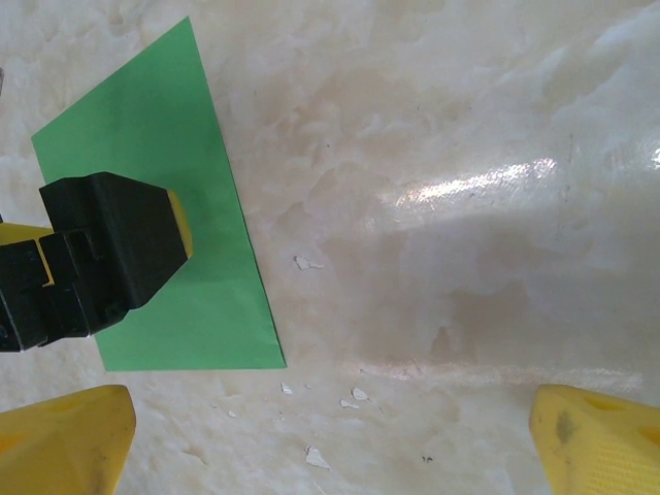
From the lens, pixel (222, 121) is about 21.4 cm away.
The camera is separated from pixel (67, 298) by 15.8 cm.
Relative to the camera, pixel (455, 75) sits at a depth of 15.2 cm.
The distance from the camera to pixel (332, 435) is 22.2 cm.
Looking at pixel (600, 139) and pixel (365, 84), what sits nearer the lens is pixel (600, 139).
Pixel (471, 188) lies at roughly 15.8 cm from the camera.
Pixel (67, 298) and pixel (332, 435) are 14.8 cm apart.
